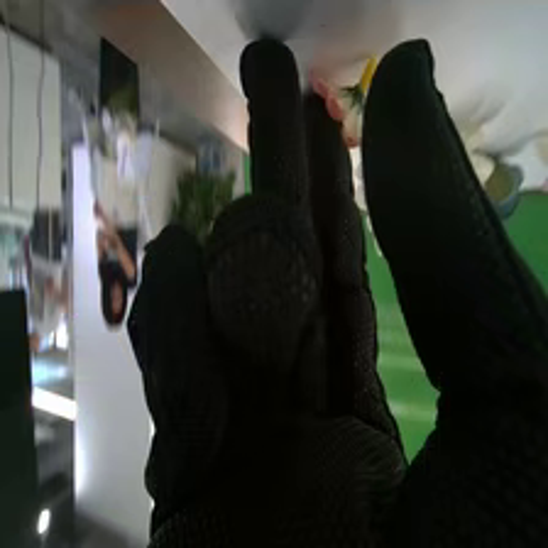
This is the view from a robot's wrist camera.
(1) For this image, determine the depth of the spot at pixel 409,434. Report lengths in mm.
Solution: ~1048 mm
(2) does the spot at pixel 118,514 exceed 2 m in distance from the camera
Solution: yep
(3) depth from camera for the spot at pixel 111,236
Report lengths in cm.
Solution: ~229.8 cm
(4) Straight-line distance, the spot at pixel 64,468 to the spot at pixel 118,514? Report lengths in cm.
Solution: ~80.2 cm
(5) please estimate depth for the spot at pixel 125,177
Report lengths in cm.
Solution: ~241.3 cm
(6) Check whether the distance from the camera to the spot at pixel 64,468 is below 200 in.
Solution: yep
